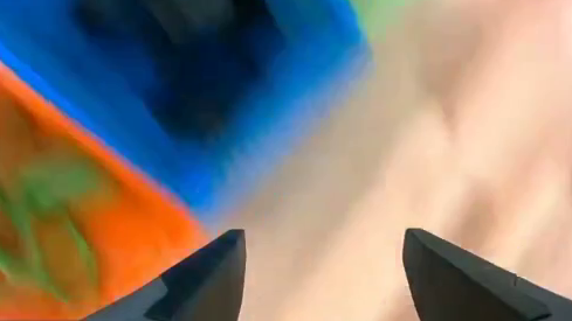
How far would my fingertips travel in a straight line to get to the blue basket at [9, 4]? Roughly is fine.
The blue basket at [9, 4] is 19 cm away.

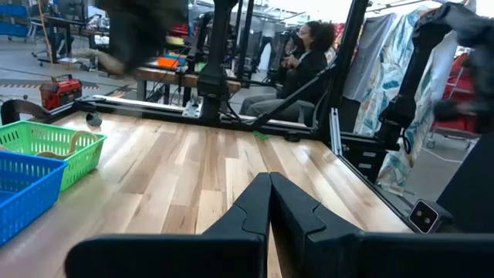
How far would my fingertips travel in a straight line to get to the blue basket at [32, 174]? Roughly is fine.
The blue basket at [32, 174] is 37 cm away.

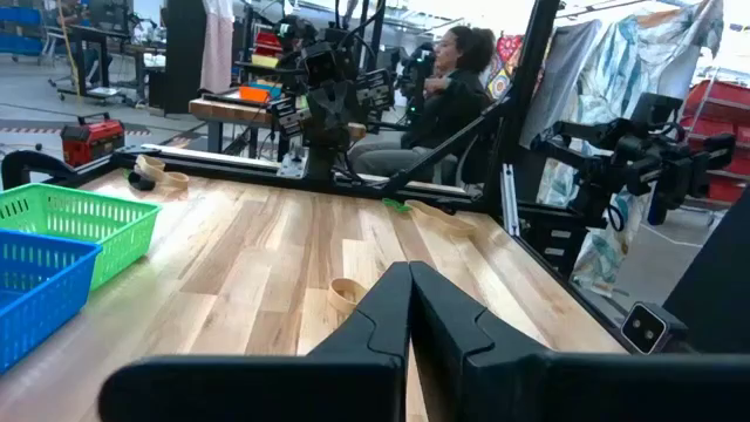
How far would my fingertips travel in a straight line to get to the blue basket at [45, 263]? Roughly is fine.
The blue basket at [45, 263] is 38 cm away.

